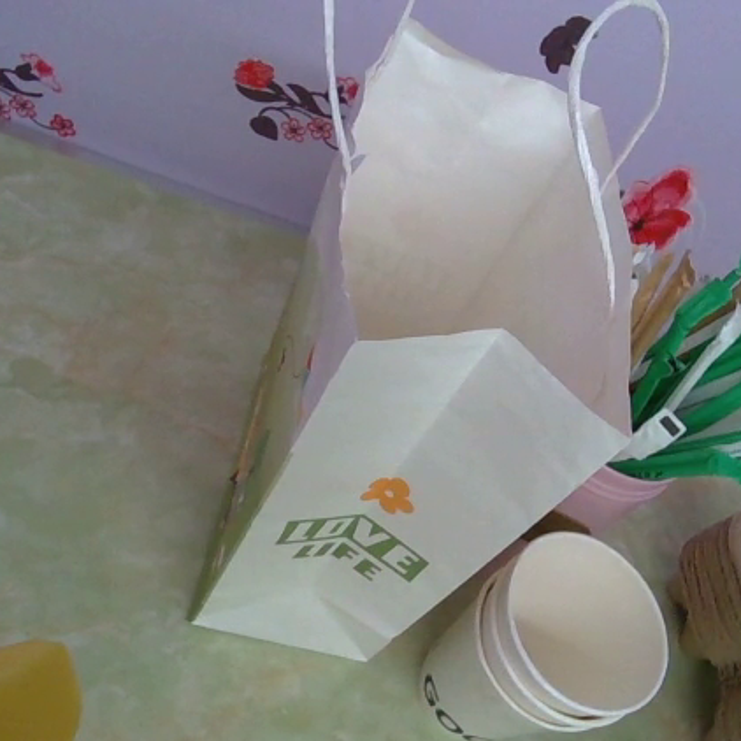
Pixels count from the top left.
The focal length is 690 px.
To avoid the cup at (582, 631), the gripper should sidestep left.
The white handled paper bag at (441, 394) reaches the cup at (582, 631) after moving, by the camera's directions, 3.3 inches to the right, 5.0 inches down and 5.4 inches forward.
